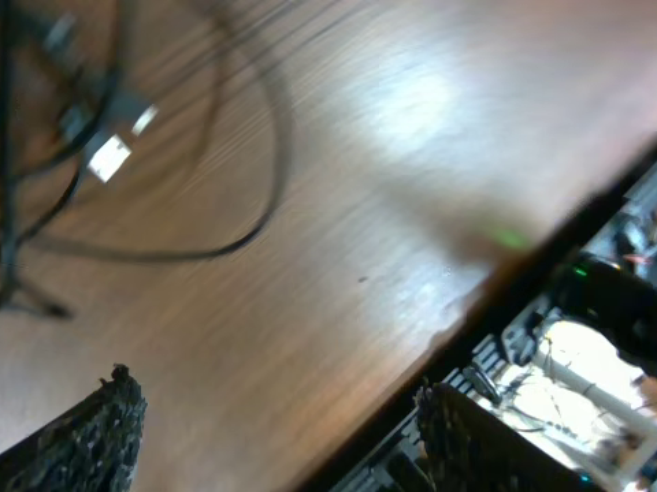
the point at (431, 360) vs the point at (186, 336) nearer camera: The point at (186, 336).
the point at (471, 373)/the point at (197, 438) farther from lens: The point at (471, 373).
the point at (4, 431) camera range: 22.4 cm.
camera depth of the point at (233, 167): 23.4 cm.
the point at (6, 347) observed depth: 20.7 cm.
